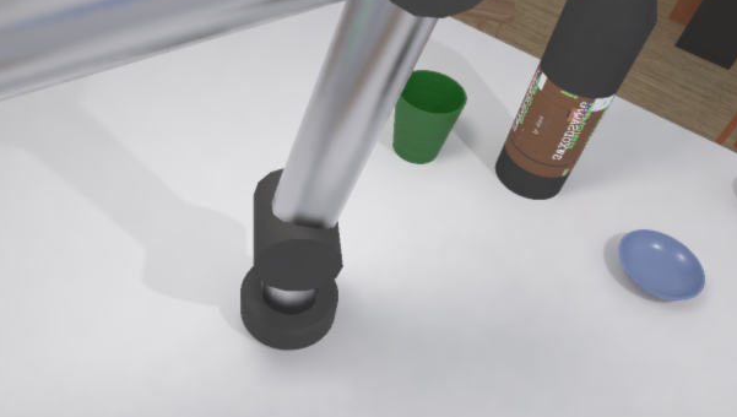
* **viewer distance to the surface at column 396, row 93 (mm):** 387
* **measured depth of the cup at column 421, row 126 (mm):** 712
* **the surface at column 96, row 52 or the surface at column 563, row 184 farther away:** surface at column 563, row 184
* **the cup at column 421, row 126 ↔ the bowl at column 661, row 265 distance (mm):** 320
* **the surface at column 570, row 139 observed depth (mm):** 684
